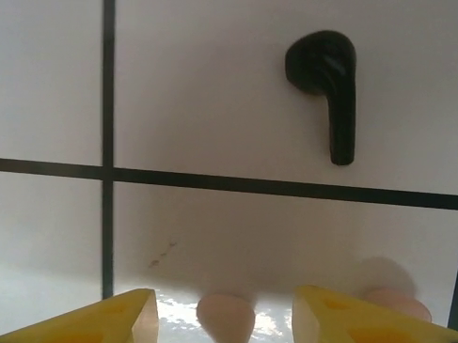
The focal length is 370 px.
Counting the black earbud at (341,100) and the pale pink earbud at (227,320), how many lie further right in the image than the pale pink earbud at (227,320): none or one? One.
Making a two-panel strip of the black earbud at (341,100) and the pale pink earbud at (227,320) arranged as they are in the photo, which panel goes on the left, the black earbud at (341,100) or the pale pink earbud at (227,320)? The pale pink earbud.
